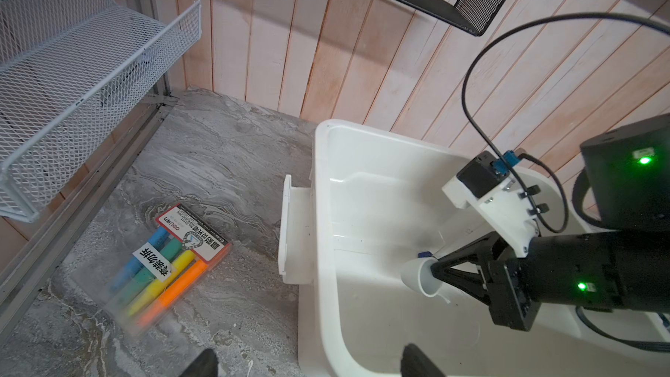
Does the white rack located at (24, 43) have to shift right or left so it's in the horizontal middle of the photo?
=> Right
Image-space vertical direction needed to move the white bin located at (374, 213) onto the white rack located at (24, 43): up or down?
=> Up
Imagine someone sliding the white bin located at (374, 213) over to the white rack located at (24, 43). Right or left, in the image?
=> Left
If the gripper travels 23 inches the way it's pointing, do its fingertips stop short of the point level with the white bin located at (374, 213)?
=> Nope
